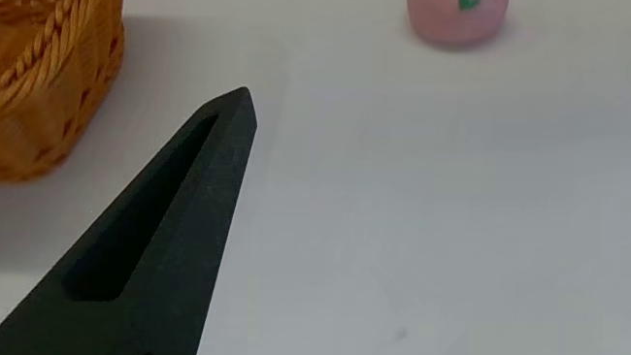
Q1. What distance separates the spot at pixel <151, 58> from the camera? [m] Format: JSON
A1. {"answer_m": 0.41}

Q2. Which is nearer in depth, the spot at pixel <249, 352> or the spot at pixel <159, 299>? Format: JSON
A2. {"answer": "spot at pixel <159, 299>"}

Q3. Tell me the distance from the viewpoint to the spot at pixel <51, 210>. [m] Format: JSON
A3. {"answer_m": 0.33}

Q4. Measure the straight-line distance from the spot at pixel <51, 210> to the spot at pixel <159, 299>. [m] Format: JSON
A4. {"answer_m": 0.27}

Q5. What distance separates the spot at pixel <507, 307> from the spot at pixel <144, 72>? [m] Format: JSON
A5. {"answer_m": 0.26}

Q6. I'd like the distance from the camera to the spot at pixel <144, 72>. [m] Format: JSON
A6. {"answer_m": 0.40}

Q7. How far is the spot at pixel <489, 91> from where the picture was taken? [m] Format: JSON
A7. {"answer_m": 0.35}

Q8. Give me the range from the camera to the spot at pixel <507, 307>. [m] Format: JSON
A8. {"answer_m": 0.26}

